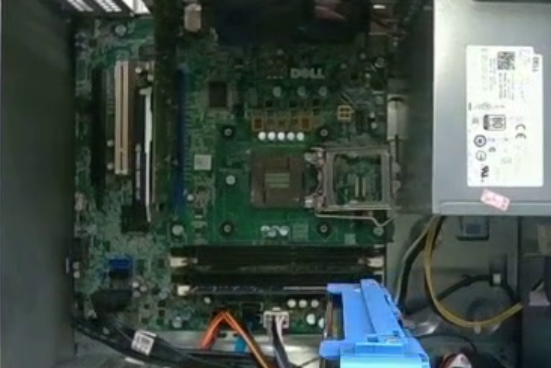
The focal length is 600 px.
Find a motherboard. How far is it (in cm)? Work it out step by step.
Location: (235, 165)
Edge pixels: (75, 170), (393, 175)
Size in pixels = √((393 − 75)² + (175 − 170)²) = 318 px
Actual size ≈ 24.5 cm
Depth = focal length × actual size / size in pixels = 600 × 24.5 / 318 = 46.2 cm
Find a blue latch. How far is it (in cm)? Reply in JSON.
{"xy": [378, 359], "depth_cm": 12.7}
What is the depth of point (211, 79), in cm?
46.6
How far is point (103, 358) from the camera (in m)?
0.452
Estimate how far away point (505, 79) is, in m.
0.330
